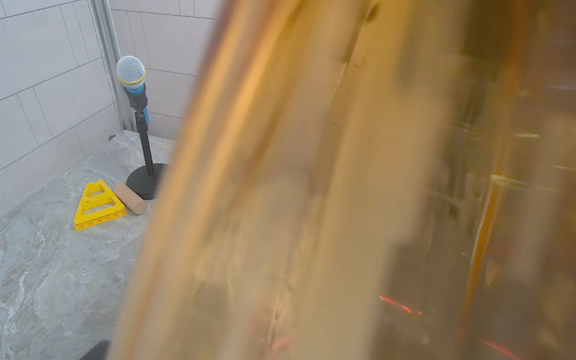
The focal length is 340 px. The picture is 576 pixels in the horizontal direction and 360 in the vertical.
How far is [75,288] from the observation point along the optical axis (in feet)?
1.73

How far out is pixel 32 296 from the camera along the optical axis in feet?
1.68

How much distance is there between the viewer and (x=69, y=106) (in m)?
0.74

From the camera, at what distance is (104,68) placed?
2.622ft

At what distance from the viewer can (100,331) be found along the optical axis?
18.87 inches

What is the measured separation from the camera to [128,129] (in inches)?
35.81

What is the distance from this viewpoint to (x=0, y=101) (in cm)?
60.4

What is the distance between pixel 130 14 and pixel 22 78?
27.2cm

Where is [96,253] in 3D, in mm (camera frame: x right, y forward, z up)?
(-335, 579, -119)

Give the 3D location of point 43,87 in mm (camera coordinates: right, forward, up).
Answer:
(-517, 674, 183)

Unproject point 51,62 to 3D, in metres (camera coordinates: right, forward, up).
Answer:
(-0.504, 0.678, 0.235)

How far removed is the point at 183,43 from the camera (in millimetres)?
766

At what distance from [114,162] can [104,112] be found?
0.482 ft

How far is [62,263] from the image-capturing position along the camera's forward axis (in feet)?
1.84
